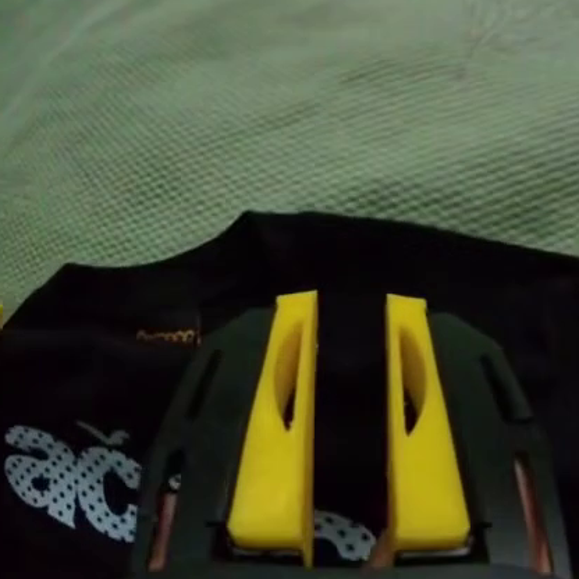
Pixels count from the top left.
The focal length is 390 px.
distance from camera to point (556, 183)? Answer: Its depth is about 0.22 meters.
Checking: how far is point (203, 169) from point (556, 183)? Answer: They're about 0.26 meters apart.
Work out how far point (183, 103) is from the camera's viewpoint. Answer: That's 0.31 meters.
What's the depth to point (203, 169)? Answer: The depth is 0.29 meters.
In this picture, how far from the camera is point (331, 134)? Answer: Close to 0.27 meters.
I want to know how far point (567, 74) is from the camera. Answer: It's roughly 0.24 meters from the lens.
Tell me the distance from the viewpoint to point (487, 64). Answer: Looks like 0.26 meters.
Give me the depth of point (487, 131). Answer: About 0.24 meters.
